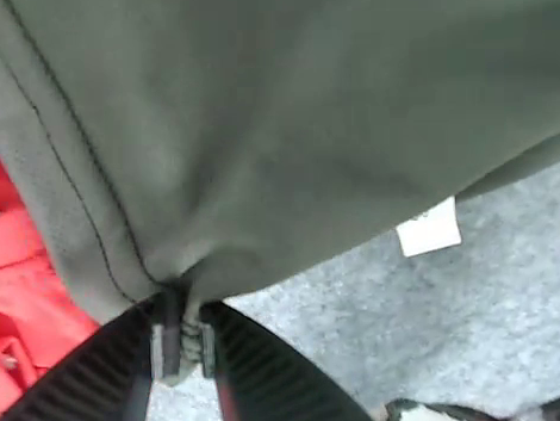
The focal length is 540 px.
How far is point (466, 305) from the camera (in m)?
0.205
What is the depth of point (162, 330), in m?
0.119
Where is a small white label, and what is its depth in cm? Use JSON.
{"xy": [430, 231], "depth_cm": 17.7}
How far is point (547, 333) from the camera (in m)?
0.223
